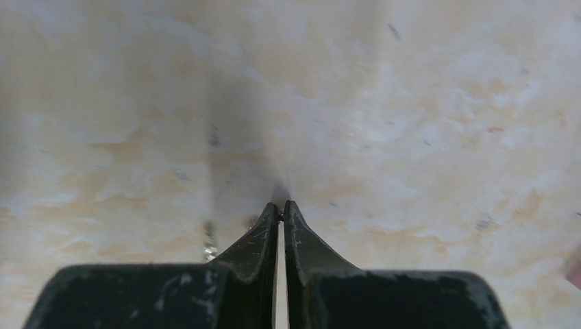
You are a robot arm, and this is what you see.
Operator: Is pixel (490, 60) nearer the camera than pixel (485, 189), or is it the reverse?
Robot: Pixel (490, 60)
Operator: Distance of pixel (131, 72) from the lens (centimeters)? A rough figure will do. Don't use digits.
Robot: Twelve centimetres
Operator: camera distance: pixel (288, 14) less than pixel (503, 260)?
Robot: Yes
Operator: Which one is more distant from the lens: pixel (527, 116) or pixel (107, 62)?
Robot: Pixel (527, 116)
Operator: Q: distance between pixel (131, 72) and pixel (503, 260) (centimeters)? A rough figure will do. Don't use digits.
Robot: Twenty-three centimetres
